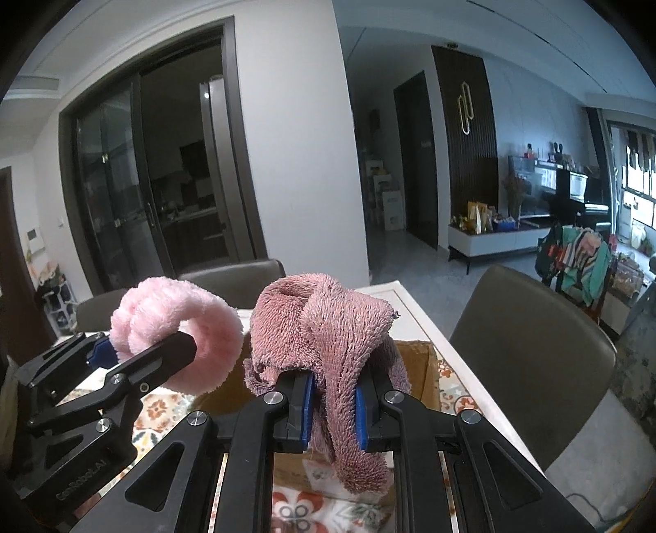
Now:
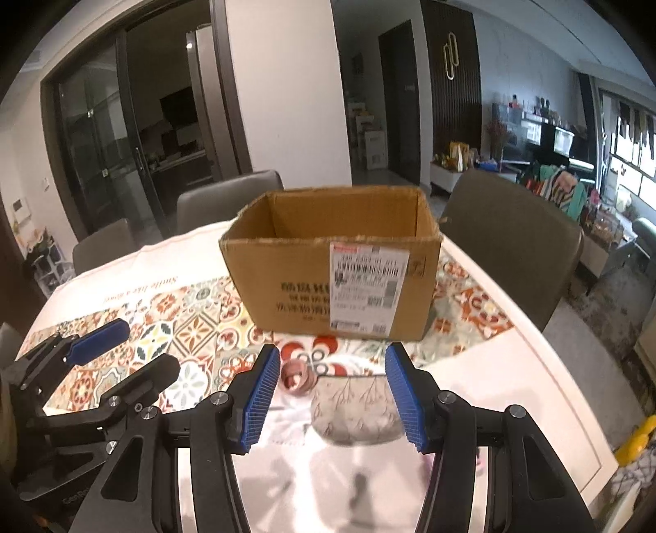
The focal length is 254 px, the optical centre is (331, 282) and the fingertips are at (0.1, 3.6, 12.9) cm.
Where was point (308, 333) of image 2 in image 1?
[293, 487]
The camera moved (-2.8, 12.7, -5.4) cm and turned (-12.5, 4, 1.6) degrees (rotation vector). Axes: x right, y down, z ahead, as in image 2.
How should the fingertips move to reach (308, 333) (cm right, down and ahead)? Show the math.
Match in image 1: (293, 487)
Lens distortion: too large to triangulate
Depth by eye ≈ 32.7 cm
Right of the camera = (x - centre x) × depth / focal length = (308 - 331) × 32.7 / 254 = -3.0 cm
Down from the camera = (y - centre y) × depth / focal length = (333 - 282) × 32.7 / 254 = 6.6 cm
From the fingertips = (right, down, depth) - fingertips = (-3.0, 6.6, 32.7) - (0.1, 3.6, 12.9) = (-3.1, 3.0, 19.8) cm
If I closed now, would that point be between the fingertips? no
